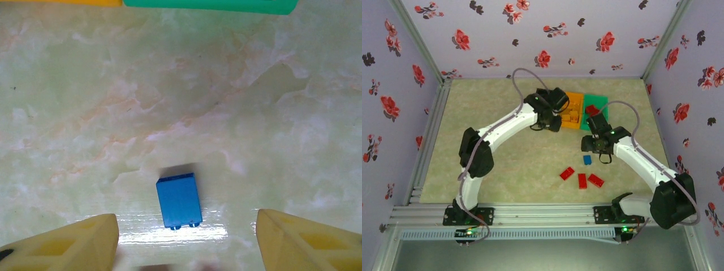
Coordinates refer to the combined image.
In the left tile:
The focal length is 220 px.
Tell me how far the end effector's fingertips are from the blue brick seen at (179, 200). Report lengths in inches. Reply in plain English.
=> The straight-line distance between the gripper tips and the blue brick seen at (179, 200) is 3.4 in.
